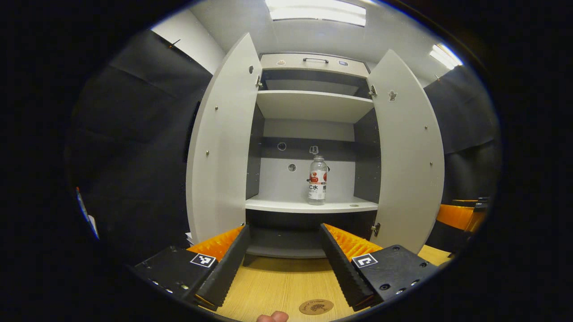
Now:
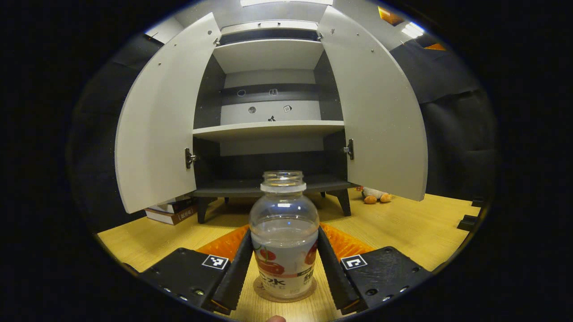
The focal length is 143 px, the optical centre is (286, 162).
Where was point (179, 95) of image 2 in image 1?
[231, 180]
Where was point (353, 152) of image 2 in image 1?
[378, 229]
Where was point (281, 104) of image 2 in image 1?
[320, 165]
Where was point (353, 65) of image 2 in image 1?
[403, 159]
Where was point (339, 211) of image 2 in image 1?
hidden
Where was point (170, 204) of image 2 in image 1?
hidden
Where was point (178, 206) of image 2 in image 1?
hidden
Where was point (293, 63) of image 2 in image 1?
[336, 117]
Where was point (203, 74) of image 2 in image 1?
[248, 134]
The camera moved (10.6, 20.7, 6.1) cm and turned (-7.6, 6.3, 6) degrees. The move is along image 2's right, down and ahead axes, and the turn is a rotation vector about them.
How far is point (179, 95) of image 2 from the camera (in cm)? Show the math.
In image 1: (231, 180)
Lens distortion: too large to triangulate
Depth by eye ≈ 24.0 cm
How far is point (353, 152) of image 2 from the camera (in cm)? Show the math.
In image 1: (378, 229)
Lens distortion: too large to triangulate
Depth by eye ≈ 35.4 cm
